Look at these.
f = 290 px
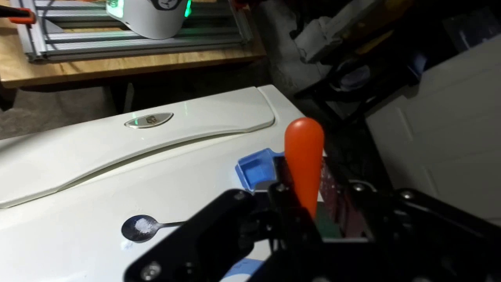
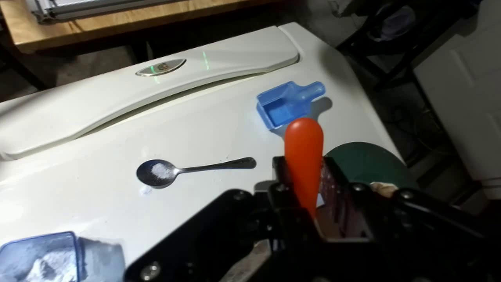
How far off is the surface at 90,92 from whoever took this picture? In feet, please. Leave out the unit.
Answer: 1.6
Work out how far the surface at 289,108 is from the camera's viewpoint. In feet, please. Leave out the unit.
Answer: 1.6
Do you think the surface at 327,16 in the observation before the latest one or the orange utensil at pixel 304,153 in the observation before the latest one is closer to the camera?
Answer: orange utensil at pixel 304,153 in the observation before the latest one
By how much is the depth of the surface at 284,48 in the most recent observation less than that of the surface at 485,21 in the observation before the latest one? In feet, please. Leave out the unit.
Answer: 4.1
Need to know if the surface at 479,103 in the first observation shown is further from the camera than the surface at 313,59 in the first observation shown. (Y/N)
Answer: N.
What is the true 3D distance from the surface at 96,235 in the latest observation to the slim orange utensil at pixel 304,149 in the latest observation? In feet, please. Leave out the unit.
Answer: 1.1
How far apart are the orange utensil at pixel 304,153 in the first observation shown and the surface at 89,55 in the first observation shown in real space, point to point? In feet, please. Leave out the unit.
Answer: 2.0
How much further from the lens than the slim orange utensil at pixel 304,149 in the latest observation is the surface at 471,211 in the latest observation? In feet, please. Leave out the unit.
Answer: 4.5
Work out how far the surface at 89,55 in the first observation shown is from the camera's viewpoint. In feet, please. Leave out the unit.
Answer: 2.0
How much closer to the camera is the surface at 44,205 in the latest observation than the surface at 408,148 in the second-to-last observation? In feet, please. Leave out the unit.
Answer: 4.1
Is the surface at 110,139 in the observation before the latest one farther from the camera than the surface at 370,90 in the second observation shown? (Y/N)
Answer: N.
